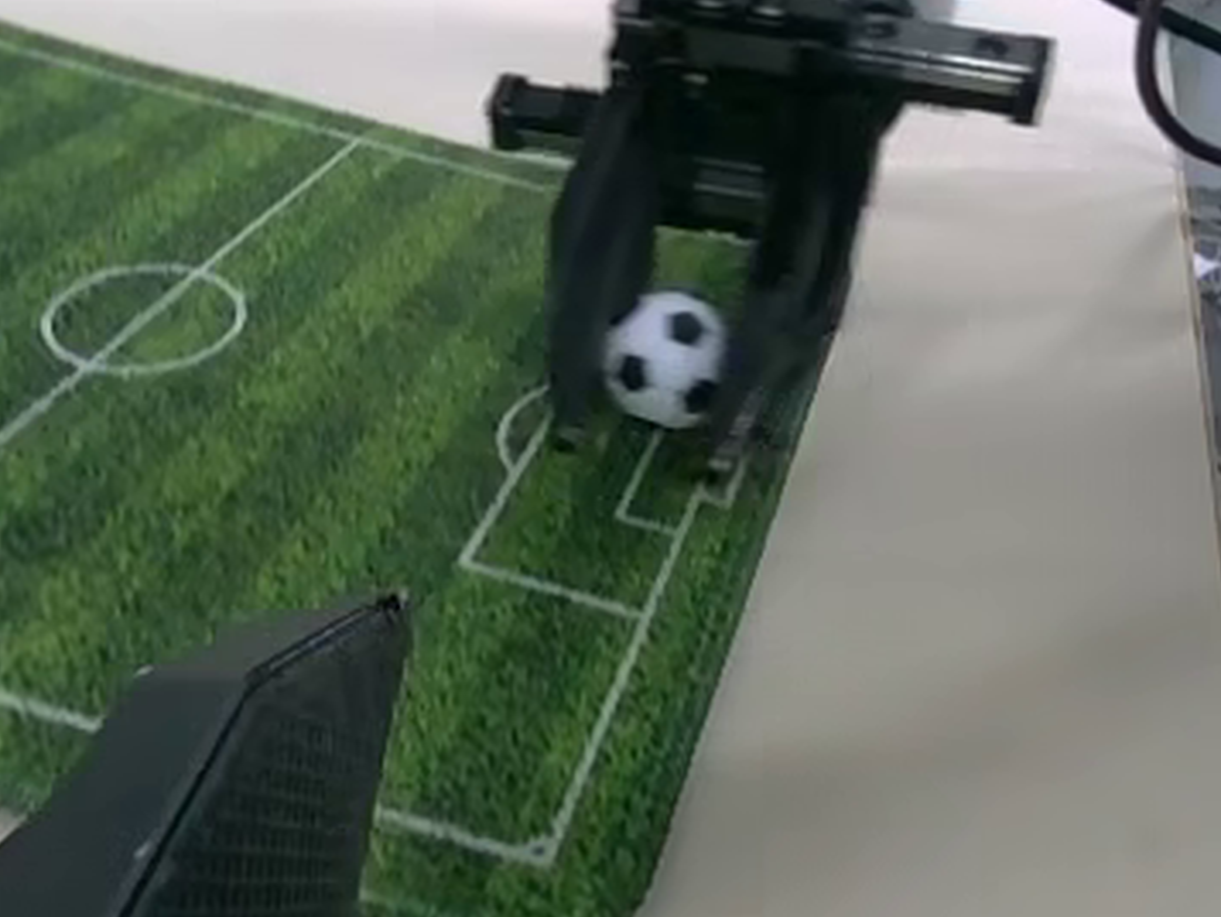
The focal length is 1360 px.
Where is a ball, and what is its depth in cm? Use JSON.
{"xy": [665, 357], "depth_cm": 21.1}
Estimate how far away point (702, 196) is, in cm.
23.2
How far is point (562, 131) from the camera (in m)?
0.239
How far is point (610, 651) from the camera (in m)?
0.188
